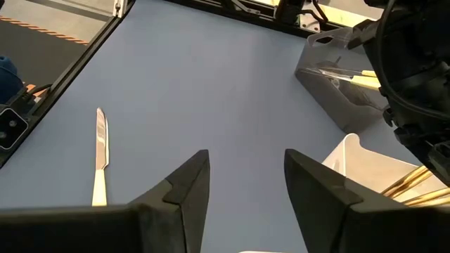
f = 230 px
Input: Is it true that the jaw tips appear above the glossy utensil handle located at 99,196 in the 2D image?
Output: Yes.
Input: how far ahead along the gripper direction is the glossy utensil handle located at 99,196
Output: Around 5.6 in forward.
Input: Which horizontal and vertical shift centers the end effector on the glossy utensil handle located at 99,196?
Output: 6.6 in to the left and 5.0 in down in the gripper's own frame.
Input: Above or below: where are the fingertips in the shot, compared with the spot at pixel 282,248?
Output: The fingertips appear above the spot at pixel 282,248 in the shot.
